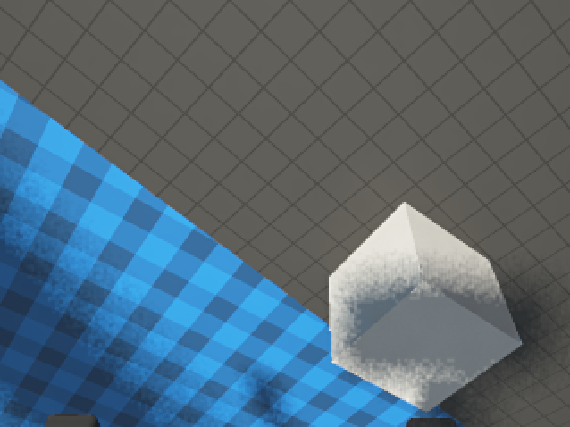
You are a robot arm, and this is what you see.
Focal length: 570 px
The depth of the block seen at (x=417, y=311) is 14.8 cm.
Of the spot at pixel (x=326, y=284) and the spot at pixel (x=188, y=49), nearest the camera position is the spot at pixel (x=188, y=49).
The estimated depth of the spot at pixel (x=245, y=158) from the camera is 16.8 cm.
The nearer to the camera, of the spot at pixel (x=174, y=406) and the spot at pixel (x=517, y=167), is the spot at pixel (x=517, y=167).
